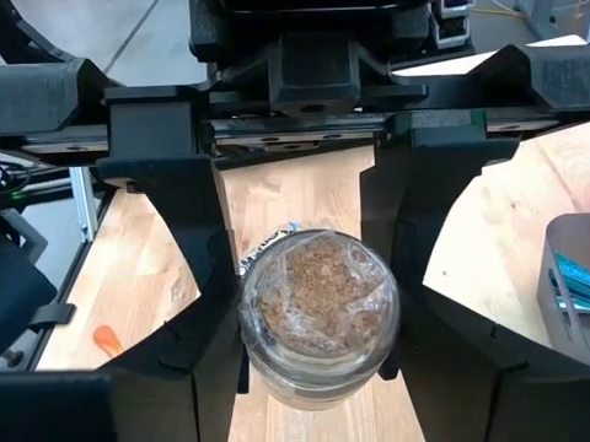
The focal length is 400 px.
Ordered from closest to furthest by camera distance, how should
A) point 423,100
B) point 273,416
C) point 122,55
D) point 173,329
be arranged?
point 173,329, point 423,100, point 273,416, point 122,55

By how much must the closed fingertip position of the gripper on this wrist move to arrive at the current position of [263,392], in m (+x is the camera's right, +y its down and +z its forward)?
(-0.034, 0.139, 0.254)

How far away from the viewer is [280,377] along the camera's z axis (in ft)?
0.284

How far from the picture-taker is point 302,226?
1.610 feet

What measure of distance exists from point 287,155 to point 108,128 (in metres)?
0.490

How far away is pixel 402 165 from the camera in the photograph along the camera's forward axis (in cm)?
11.2

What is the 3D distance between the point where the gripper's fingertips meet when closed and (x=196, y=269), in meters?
0.034

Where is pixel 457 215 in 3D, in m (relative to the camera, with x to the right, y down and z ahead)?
(0.181, -0.006, 0.450)

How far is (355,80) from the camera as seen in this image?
0.326 ft

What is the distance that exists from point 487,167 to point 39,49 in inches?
22.10

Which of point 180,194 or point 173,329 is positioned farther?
point 180,194

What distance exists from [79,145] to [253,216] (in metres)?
0.418

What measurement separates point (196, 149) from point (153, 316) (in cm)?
39.6

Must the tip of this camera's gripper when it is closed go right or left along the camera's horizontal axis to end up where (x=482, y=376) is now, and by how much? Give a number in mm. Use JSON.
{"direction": "right", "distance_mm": 25}

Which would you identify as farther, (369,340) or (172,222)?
(172,222)

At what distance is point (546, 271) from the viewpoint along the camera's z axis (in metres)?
0.332

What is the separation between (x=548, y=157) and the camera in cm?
47.8

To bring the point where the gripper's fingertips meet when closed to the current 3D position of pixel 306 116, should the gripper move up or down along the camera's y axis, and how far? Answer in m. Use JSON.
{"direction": "up", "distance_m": 0.050}

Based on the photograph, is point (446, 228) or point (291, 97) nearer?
point (291, 97)

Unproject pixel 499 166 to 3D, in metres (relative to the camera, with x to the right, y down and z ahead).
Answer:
(0.244, -0.065, 0.486)

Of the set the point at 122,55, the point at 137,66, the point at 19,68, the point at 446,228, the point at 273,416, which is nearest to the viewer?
the point at 19,68

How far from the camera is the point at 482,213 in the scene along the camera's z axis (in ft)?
1.462

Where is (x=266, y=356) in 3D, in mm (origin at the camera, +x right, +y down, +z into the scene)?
(-6, 30, 86)

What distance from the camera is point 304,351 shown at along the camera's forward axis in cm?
8.4

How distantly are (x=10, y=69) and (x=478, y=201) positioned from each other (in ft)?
1.500

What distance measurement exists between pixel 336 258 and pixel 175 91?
0.193ft

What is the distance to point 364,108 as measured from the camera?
0.117 meters
